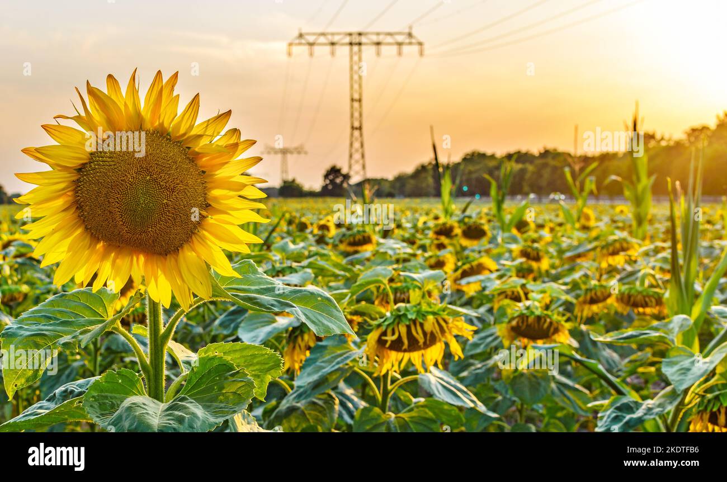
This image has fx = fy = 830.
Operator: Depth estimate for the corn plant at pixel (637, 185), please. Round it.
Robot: 4.0 m.
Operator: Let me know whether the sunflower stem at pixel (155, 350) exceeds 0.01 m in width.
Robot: Yep.
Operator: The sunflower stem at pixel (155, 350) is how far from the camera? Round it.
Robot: 1.0 m.
